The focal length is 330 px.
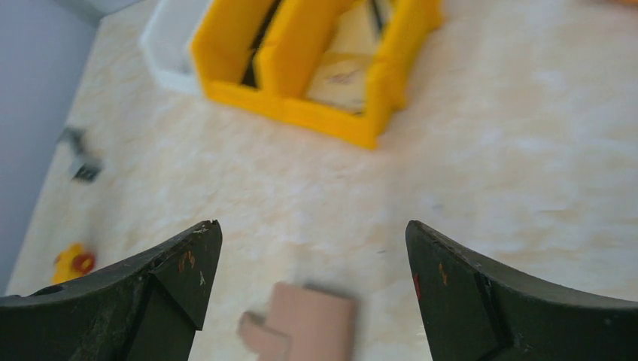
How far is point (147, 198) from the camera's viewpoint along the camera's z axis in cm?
45.7

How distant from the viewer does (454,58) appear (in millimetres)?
301

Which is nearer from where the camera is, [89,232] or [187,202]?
[187,202]

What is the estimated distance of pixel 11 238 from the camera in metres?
0.62

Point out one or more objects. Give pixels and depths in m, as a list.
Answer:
- card holder (305, 331): 0.292 m

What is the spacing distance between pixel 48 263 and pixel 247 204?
1.370 ft

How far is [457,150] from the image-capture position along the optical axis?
27.6 centimetres

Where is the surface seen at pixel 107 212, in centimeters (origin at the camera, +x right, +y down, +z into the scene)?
(-32.5, 4.6, 49.4)

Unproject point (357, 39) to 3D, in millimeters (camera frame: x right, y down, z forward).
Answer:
(39, -147, 333)

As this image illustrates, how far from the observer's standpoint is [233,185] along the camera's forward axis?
1.267 feet

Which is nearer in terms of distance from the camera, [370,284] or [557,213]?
[557,213]

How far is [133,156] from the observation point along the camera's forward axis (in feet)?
1.65

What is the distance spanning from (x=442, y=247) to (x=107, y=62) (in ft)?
2.48

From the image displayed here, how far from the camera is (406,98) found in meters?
0.30

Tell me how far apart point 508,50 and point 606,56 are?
0.217ft

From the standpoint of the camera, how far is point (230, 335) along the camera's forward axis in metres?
0.33

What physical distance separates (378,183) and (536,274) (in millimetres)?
139

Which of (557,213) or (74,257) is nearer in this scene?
(557,213)
